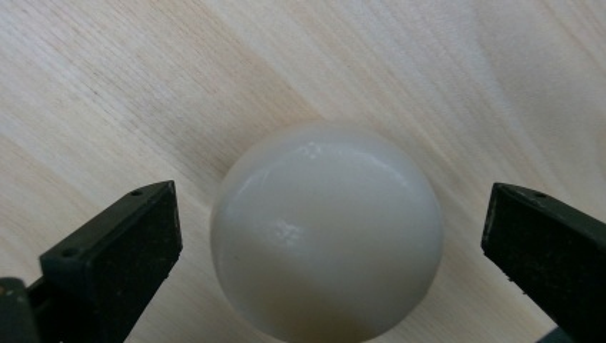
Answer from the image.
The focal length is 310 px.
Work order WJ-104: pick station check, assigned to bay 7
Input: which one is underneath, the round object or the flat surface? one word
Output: Surface
Input: Compared with point column 580, row 312, is point column 75, row 136 closer to the camera? (Y/N)
Output: N
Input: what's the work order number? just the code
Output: WJ-104
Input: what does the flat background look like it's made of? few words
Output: Light-coloured wood
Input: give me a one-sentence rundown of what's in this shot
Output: A smooth, rounded off-white object sits on a pale surface between two black gripper jaws.
Input: Tell me which of point column 36, row 135 and the soap ball @ column 325, row 233 is more distant from the lens.
Output: point column 36, row 135
